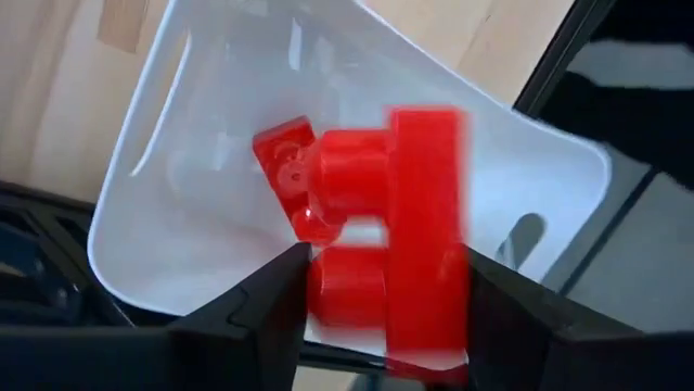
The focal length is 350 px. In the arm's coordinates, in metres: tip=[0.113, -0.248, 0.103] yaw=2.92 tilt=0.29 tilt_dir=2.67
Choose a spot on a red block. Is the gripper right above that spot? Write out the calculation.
Red block: pixel (407, 217)
Going straight down, the gripper lands at: (381, 259)
Offset right in the picture ≈ -0.001 m
Offset up in the picture ≈ 0.024 m
Picture right, in the arm's axes = (cos(yaw), sin(yaw)) = (cos(2.92), sin(2.92)) = (-0.976, 0.220)
Picture up, in the arm's axes = (-sin(yaw), cos(yaw)) = (-0.220, -0.976)
Move = offset right × picture right + offset up × picture up = -0.001 × (-0.976, 0.220) + 0.024 × (-0.220, -0.976) = (-0.004, -0.024) m
New position = tip + move = (0.113, -0.248) + (-0.004, -0.024) = (0.109, -0.272) m
Distance to move = √((-0.004)² + (-0.024)²) = 0.024 m
Lined up (within 0.02 m)? 0.024 ≥ 0.02, so no
